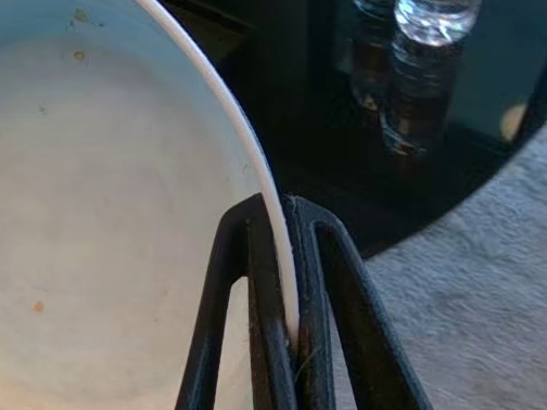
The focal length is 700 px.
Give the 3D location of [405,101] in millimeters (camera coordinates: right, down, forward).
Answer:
(106, -84, 588)

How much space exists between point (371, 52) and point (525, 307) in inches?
19.51

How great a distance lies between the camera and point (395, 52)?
2.009ft

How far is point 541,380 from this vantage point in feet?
2.93

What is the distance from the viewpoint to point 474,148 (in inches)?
22.06

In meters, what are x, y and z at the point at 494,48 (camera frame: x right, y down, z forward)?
(0.186, -0.132, 0.616)

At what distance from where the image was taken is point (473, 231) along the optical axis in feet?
3.35

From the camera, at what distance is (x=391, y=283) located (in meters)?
0.98

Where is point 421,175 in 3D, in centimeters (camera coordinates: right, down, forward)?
(11.2, -2.2, 54.7)

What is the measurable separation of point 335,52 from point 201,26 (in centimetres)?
12.0

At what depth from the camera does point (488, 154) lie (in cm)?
55.5

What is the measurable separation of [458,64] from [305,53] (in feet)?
0.42

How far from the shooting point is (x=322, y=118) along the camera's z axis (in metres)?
0.58

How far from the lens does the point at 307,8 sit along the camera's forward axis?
64.7 centimetres

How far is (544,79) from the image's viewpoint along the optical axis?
0.59 meters
